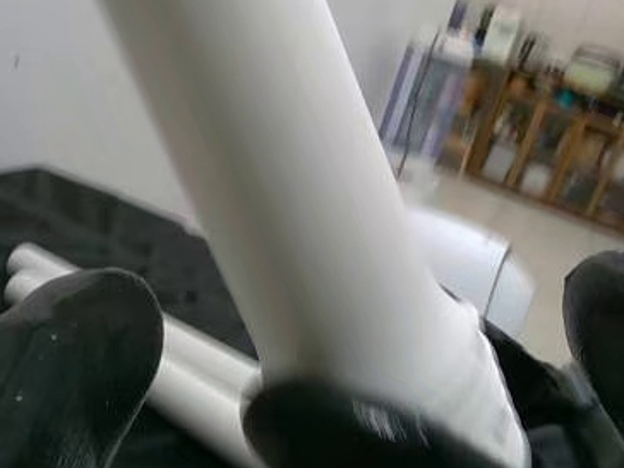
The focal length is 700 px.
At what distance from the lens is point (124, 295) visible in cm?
9.0

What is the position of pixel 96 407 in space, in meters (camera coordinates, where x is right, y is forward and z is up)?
(-0.023, 0.074, -0.019)

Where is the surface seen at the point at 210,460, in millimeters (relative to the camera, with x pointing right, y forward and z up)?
(-56, 377, -124)

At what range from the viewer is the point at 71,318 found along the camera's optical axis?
0.077m

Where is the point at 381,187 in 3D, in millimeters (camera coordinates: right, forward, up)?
(10, 102, 7)

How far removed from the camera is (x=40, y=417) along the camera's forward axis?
64mm

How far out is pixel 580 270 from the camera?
0.333ft

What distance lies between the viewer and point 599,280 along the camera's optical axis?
0.311ft

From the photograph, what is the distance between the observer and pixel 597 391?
95 millimetres

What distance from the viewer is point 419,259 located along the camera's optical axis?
0.107m

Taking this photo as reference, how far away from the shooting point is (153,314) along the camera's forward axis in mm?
94

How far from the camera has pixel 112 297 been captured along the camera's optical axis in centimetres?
8.8
